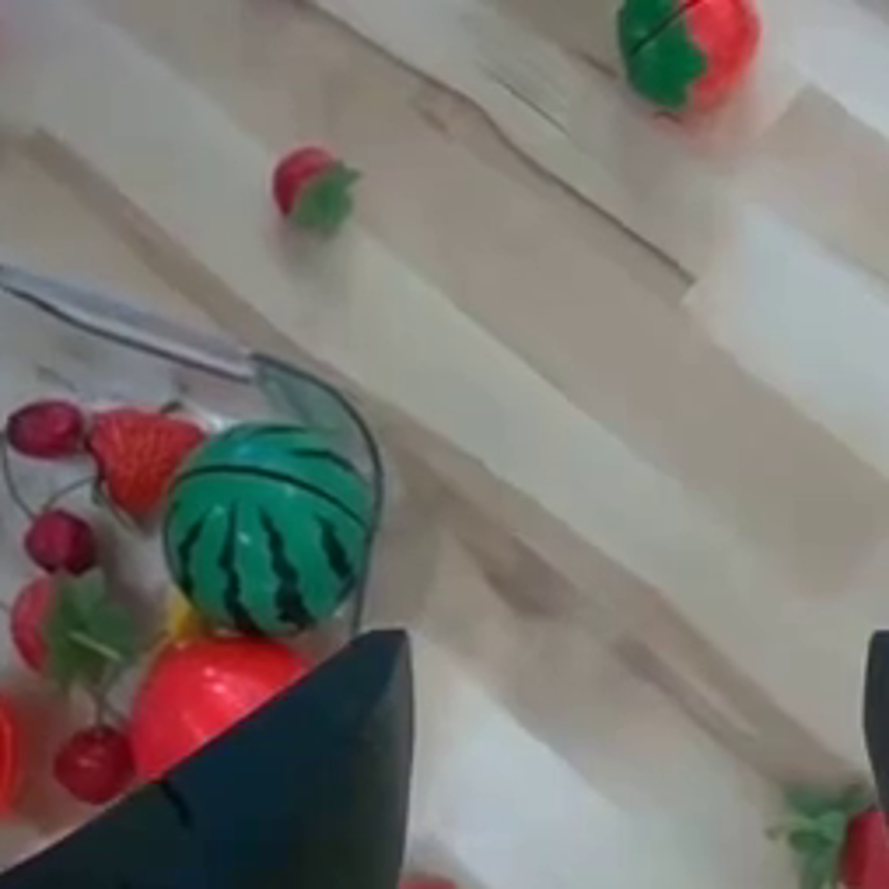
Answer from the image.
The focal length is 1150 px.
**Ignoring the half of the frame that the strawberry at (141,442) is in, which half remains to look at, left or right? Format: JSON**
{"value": "right"}

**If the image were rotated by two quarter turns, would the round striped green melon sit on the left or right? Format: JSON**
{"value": "right"}

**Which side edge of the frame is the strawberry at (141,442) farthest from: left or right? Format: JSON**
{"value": "right"}

